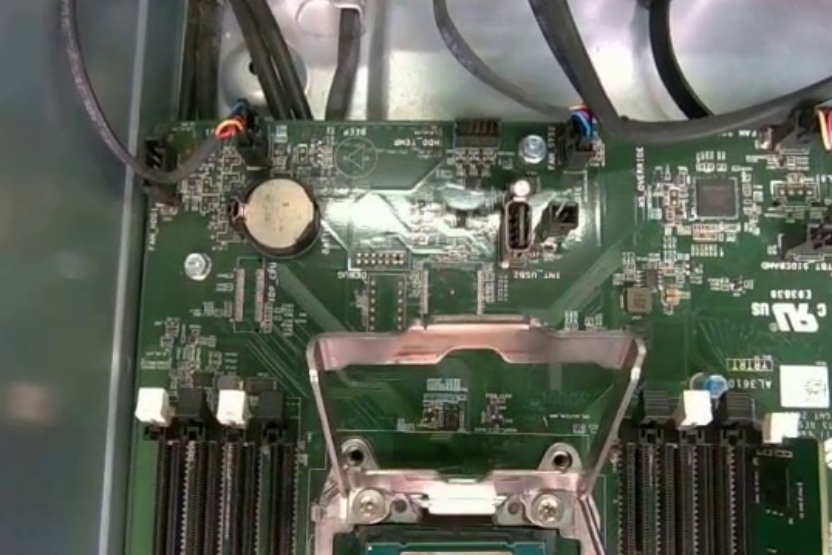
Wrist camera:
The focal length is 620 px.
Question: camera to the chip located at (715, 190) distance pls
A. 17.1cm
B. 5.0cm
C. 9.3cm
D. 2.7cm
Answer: A.

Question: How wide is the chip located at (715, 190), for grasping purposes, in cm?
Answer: 1.1cm.

